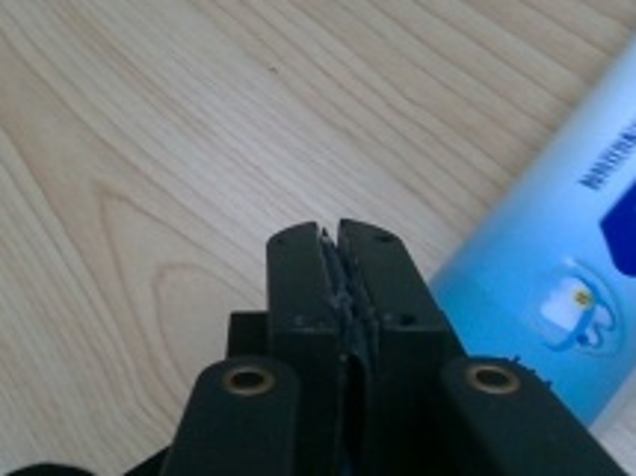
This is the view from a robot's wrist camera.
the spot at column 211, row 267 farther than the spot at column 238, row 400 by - 0.086 meters
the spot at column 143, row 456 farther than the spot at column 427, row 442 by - 0.055 meters
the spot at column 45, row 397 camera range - 0.139 meters
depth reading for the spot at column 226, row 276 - 0.150 meters
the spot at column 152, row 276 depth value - 0.151 meters
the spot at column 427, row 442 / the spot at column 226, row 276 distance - 0.082 meters
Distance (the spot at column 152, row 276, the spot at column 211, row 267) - 0.014 meters
